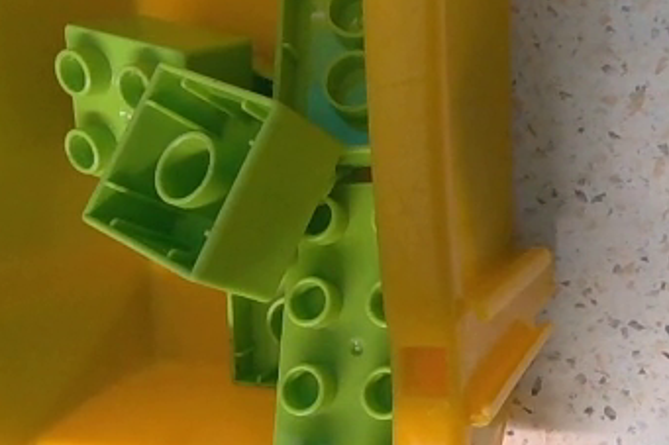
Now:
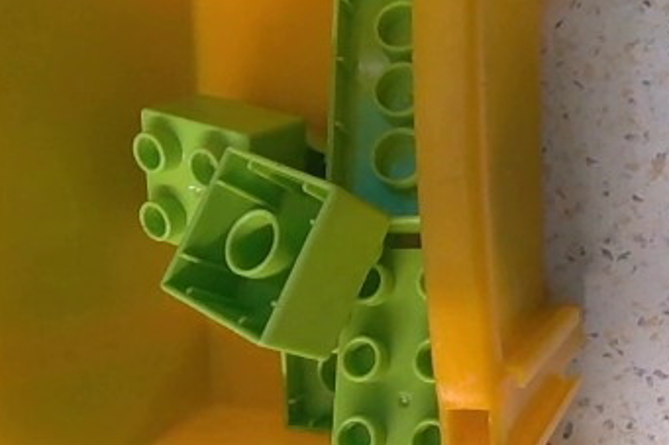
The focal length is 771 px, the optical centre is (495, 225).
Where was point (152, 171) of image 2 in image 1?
[77, 94]
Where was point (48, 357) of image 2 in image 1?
out of view
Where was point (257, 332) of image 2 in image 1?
[188, 265]
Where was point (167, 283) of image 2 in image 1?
[89, 214]
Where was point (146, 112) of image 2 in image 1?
[70, 28]
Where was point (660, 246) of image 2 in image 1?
[638, 186]
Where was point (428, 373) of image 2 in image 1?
[381, 316]
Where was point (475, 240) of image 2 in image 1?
[432, 153]
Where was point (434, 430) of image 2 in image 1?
[388, 378]
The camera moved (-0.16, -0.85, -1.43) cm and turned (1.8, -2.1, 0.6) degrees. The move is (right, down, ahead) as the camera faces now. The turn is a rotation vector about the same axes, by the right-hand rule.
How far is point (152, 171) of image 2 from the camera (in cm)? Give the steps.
Same point in image 1: (77, 94)
Lens distortion: small
Without the rotation = (77, 94) rotated by (-1.8, 2.1, -0.6) degrees = (114, 125)
Shift in y = 125 - 171 = -46 px
Pixels from centre = 125 - 225 = -100 px
Depth = (focal length × move down - pixels from centre × move ahead) / shift = (771 × (-0.85) - (-100) × (-1.43)) / (-46) = (-655.35 - 143) / (-46) = -798.35 / (-46) = 17.4 cm
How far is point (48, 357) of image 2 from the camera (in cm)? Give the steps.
Same point in image 1: out of view, so can't triangulate
Depth ≈ 16.9 cm
